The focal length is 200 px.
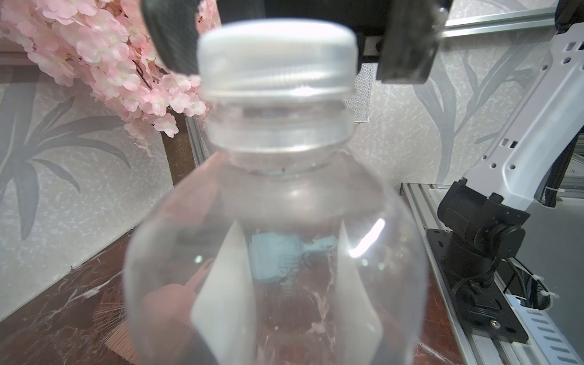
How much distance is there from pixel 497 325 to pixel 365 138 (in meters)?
0.459

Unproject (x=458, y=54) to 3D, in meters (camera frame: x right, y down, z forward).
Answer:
(0.393, -0.280, 0.476)

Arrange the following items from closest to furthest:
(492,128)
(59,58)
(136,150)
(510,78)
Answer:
1. (59,58)
2. (510,78)
3. (492,128)
4. (136,150)

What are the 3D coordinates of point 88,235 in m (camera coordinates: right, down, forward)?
(-0.492, 0.122, 0.495)

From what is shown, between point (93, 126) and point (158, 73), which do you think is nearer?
point (158, 73)

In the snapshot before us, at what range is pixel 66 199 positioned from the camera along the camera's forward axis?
0.455 meters

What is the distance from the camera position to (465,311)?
0.960 feet

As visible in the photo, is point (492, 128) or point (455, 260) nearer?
point (455, 260)

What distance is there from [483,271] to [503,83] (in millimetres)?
435

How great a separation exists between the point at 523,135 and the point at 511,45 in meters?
0.367

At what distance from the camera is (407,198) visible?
1.886ft

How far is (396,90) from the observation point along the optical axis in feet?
1.772

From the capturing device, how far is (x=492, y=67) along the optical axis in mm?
470

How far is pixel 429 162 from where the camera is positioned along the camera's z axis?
59.8 cm

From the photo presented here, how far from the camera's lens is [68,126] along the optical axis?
454 millimetres

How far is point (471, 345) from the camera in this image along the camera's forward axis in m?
0.271

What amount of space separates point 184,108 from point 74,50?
15.9 cm

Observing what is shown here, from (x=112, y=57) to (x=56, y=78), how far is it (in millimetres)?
152

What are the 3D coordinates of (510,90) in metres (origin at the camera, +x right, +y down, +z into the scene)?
(0.517, -0.202, 0.479)

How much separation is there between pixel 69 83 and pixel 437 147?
0.824 metres

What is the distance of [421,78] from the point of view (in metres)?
0.072

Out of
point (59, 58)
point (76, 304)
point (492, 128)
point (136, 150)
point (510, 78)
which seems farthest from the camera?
point (136, 150)

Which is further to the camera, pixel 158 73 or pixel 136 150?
pixel 136 150
